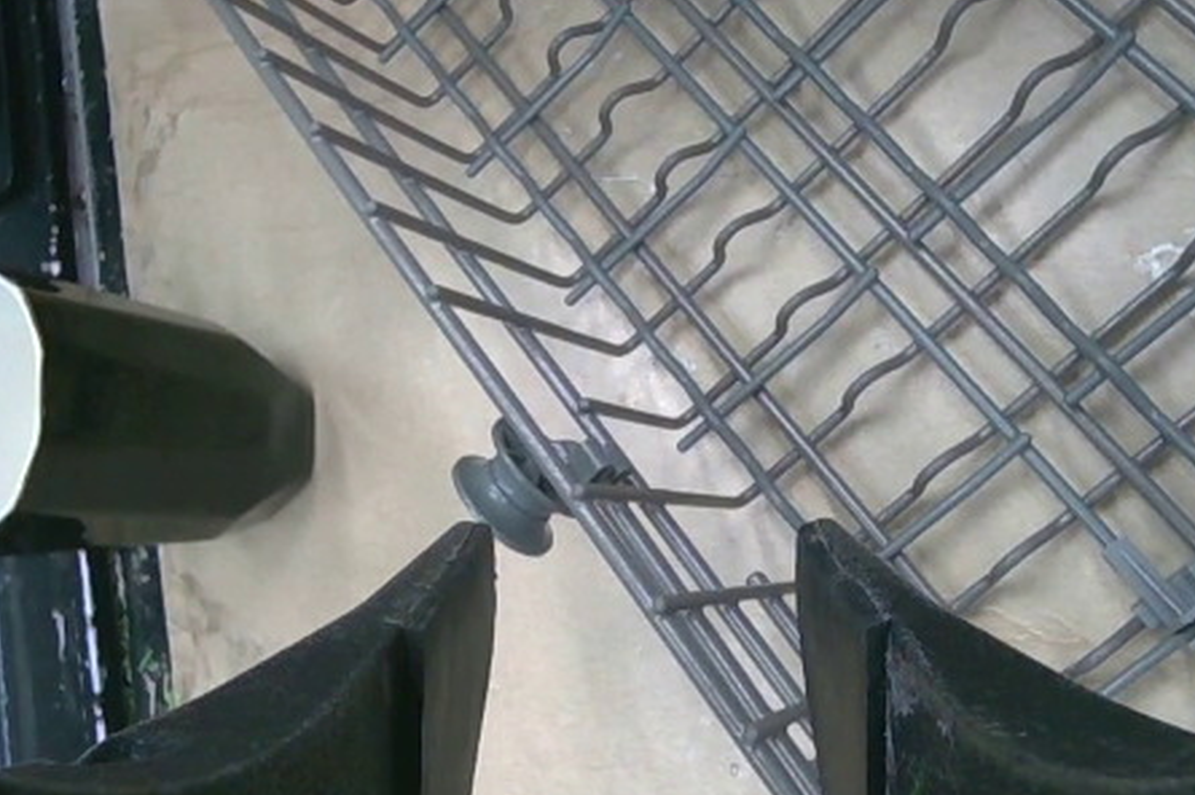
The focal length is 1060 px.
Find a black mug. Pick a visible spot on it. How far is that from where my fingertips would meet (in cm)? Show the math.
Where the fingertips would meet: pixel (643, 540), depth ≈ 15.0 cm
Black mug: pixel (52, 414), depth ≈ 28.0 cm
Ahead = object depth - fingertip depth = 28.0 - 15.0 = 13.0 cm
Right of the fingertips ≈ -15.9 cm
Down from the fingertips ≈ -1.9 cm
Straight-line distance = √(ahead² + right² + down²) = √(13.0² + (-15.9)² + (-1.9)²) = 20.6 cm
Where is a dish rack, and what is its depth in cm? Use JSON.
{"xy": [887, 151], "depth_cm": 28.9}
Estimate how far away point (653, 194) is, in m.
0.322
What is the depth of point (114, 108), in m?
0.454
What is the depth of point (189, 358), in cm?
32.6
